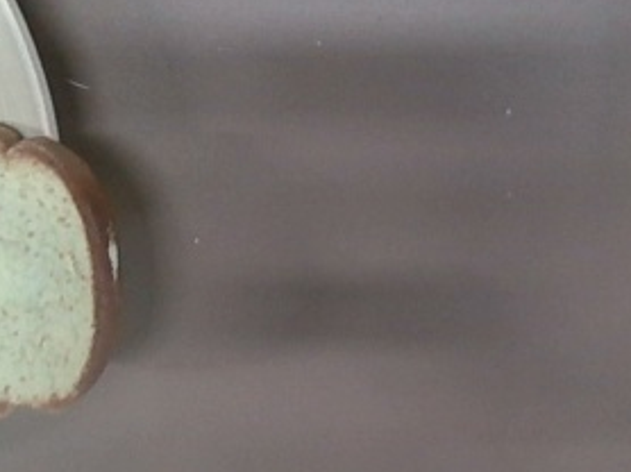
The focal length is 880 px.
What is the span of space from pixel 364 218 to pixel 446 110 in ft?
0.19

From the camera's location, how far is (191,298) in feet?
1.29

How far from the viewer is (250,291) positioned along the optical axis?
0.39 meters

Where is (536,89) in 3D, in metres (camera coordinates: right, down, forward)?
(0.089, -0.059, 0.351)

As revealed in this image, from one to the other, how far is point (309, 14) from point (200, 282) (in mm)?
124

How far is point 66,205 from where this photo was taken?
0.32 metres

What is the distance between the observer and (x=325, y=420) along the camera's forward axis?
1.335 feet

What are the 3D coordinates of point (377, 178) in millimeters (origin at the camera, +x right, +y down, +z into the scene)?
(27, -24, 369)

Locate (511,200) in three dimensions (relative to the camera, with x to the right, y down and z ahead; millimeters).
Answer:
(83, -15, 366)

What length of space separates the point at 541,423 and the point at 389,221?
121 mm

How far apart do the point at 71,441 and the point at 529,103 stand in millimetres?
262

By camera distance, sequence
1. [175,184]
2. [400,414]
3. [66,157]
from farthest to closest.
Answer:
[400,414], [175,184], [66,157]

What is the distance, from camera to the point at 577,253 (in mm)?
371

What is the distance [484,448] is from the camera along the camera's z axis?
405 millimetres

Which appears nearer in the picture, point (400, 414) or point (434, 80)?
point (434, 80)

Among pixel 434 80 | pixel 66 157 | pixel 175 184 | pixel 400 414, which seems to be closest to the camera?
pixel 66 157

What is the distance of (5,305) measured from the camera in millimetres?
343

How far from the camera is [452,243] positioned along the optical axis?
0.38 meters

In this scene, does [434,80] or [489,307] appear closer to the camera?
[434,80]

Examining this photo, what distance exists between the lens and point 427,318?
0.39m

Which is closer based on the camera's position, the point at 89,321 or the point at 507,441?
the point at 89,321

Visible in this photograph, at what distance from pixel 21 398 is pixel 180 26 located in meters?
0.16

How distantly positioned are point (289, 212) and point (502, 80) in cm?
10.4
